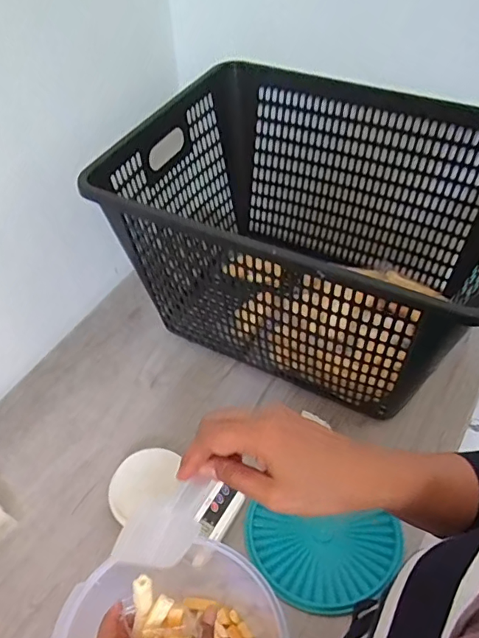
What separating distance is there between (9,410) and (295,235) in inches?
25.13

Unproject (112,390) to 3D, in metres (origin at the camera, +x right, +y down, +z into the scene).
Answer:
(-0.218, 0.126, 0.839)

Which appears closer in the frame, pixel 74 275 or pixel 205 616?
pixel 205 616

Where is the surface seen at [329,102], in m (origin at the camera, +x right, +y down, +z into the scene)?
(0.143, -0.339, 0.885)

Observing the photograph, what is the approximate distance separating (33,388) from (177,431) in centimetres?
27.7

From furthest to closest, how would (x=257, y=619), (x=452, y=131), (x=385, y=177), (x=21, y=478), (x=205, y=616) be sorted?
(x=385, y=177)
(x=452, y=131)
(x=21, y=478)
(x=257, y=619)
(x=205, y=616)

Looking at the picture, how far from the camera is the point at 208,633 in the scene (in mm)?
385

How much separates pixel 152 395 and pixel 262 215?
45.2 cm

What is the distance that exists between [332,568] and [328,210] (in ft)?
2.126

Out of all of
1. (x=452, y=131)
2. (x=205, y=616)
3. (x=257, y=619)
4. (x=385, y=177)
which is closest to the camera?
(x=205, y=616)

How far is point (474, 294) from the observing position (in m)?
0.788

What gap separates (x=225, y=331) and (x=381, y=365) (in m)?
0.246

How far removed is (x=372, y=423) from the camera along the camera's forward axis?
30.98 inches

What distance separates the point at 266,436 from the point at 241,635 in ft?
1.293

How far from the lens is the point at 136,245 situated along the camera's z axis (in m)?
0.738

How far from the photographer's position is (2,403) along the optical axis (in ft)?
2.709

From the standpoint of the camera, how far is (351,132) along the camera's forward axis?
897 mm

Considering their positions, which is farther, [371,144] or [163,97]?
[163,97]

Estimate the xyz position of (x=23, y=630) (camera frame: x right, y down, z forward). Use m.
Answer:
(-0.277, 0.398, 0.575)

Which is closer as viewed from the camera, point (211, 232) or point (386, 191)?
point (211, 232)

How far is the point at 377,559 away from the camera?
62.5cm

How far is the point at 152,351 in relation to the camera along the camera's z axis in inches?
35.30

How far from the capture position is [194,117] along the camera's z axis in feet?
2.929
